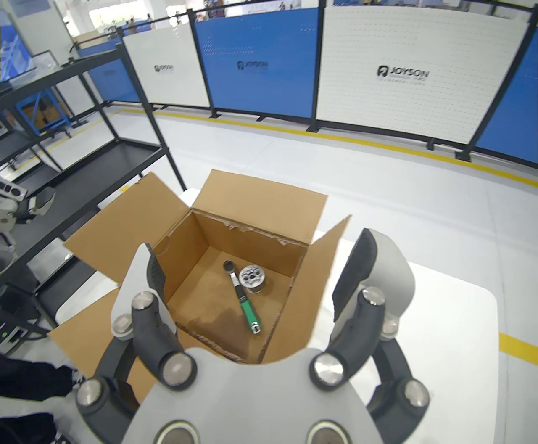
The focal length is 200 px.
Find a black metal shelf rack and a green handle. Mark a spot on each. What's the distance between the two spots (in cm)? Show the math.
Black metal shelf rack: at (83, 167), depth: about 80.4 cm
Green handle: at (245, 300), depth: about 47.3 cm
Difference in the image plane: about 81.5 cm
Depth difference = 80.4 - 47.3 = 33.1 cm
Straight-line distance = sqrt(difference in the image plane^2 + depth difference^2) = sqrt(81.5^2 + 33.1^2) = 88.0 cm
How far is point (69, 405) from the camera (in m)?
0.86
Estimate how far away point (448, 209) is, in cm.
139.8
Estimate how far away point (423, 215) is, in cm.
138.4
